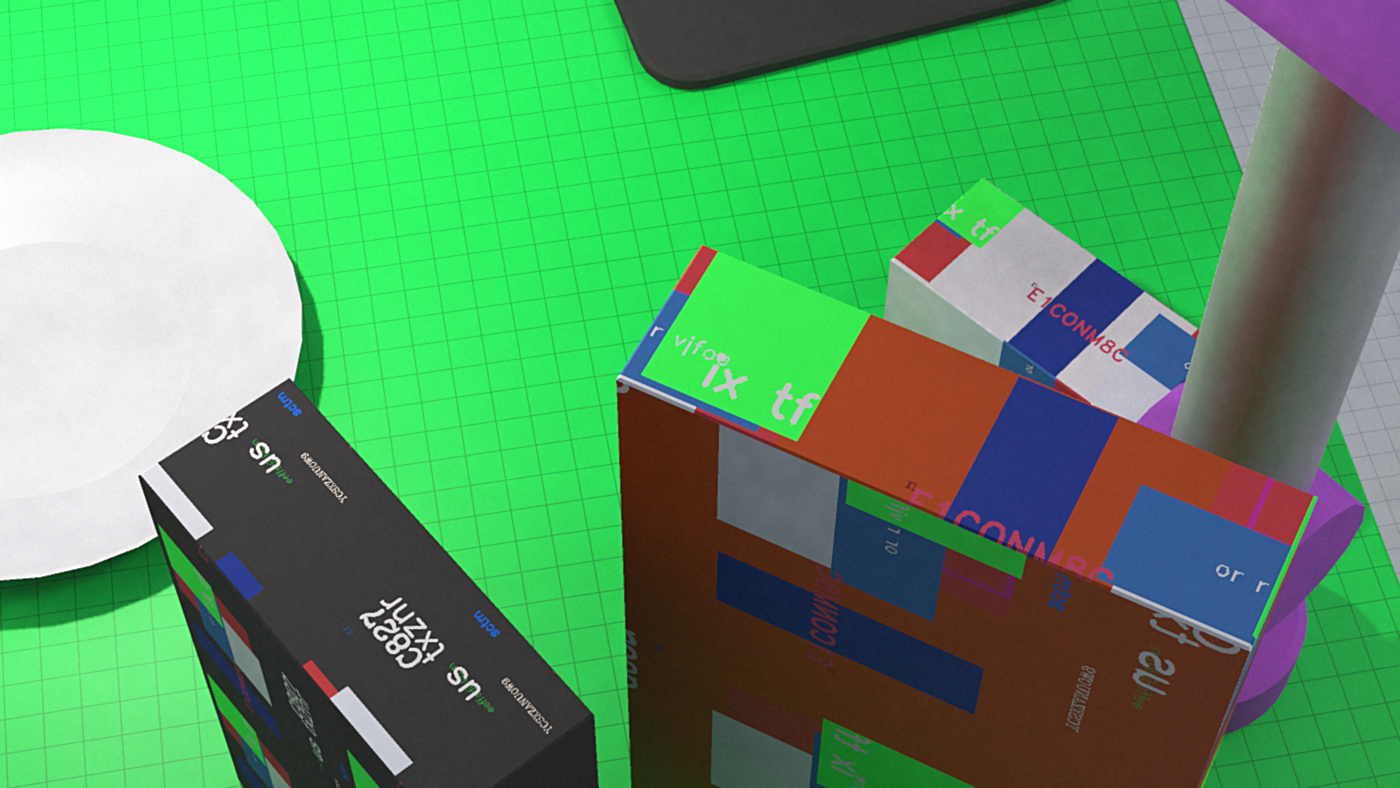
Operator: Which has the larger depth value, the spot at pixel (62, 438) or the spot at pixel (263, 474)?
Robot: spot at pixel (62, 438)
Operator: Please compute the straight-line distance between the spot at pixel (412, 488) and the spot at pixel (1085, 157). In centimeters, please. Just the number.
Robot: 34.6
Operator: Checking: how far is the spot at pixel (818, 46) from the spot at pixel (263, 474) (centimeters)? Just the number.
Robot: 47.0
